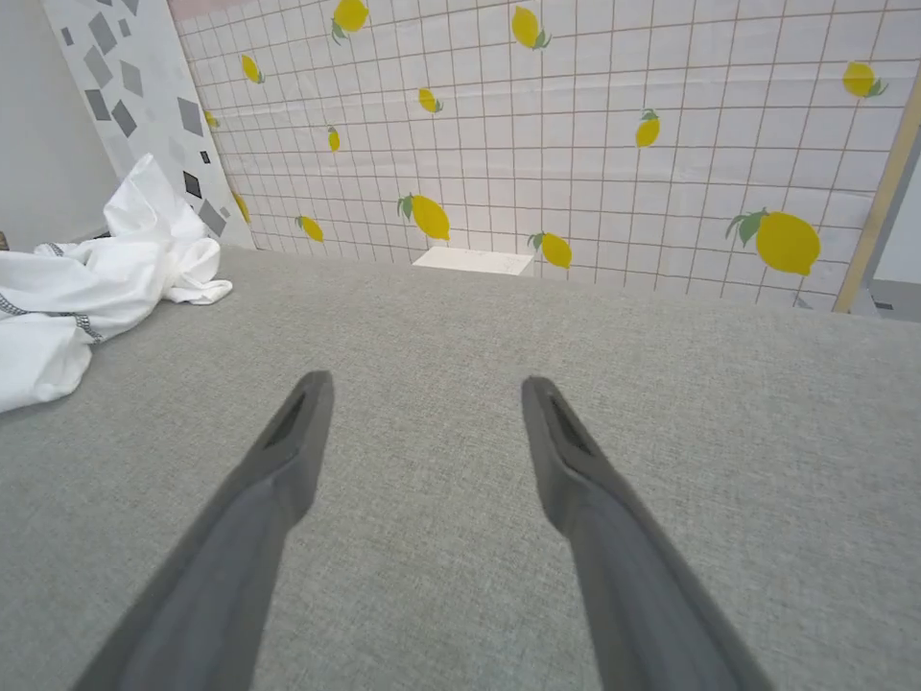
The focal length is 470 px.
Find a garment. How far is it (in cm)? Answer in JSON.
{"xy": [15, 318], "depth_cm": 30.6}
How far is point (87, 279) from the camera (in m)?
0.327
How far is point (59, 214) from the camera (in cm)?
164.1
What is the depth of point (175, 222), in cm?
44.0
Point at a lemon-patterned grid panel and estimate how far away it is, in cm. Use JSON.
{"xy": [562, 134], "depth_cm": 73.2}
